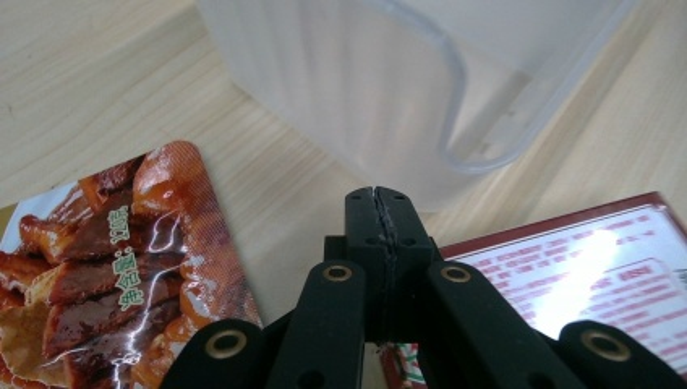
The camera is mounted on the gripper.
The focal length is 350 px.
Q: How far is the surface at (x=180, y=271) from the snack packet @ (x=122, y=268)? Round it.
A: Roughly 2 cm
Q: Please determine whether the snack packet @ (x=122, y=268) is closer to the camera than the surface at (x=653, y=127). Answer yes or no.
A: Yes
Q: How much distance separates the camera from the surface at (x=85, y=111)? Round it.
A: Roughly 17 cm
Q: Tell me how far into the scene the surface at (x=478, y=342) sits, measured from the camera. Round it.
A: Roughly 5 cm
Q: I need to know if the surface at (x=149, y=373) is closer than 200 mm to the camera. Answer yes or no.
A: Yes
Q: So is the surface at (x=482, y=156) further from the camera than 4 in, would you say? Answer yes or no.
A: Yes
